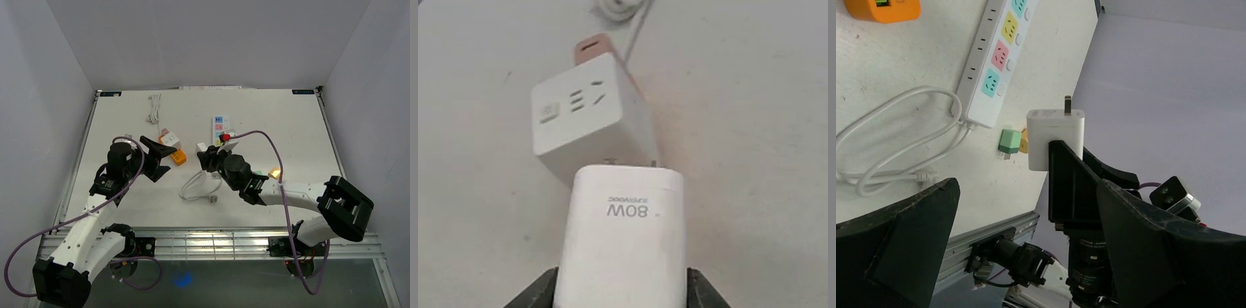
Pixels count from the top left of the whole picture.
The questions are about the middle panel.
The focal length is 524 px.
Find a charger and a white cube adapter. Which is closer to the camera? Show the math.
Charger: pixel (619, 284), depth ≈ 11.9 cm
White cube adapter: pixel (592, 119), depth ≈ 29.7 cm
Comparison: 11.9 < 29.7
Closer: charger
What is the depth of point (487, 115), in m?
0.48
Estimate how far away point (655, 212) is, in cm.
13.0
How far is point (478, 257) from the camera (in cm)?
40.1
